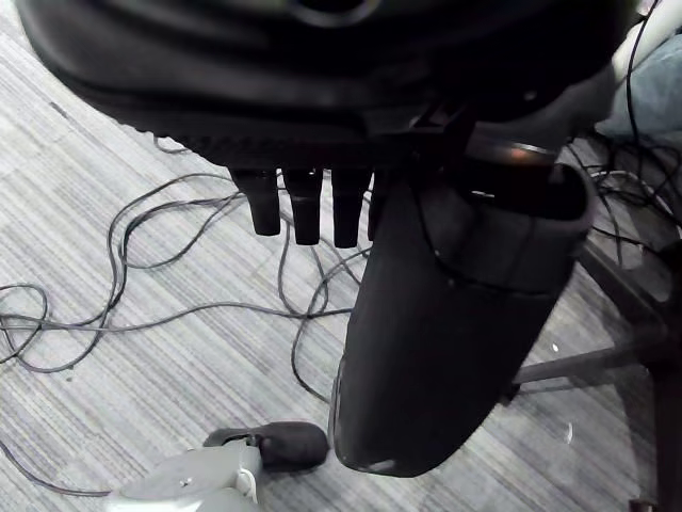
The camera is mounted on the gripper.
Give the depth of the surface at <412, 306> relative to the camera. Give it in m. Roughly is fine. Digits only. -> 0.09
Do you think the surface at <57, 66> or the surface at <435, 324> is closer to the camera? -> surface at <57, 66>
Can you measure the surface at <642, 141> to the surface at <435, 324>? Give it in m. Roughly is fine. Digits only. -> 0.99
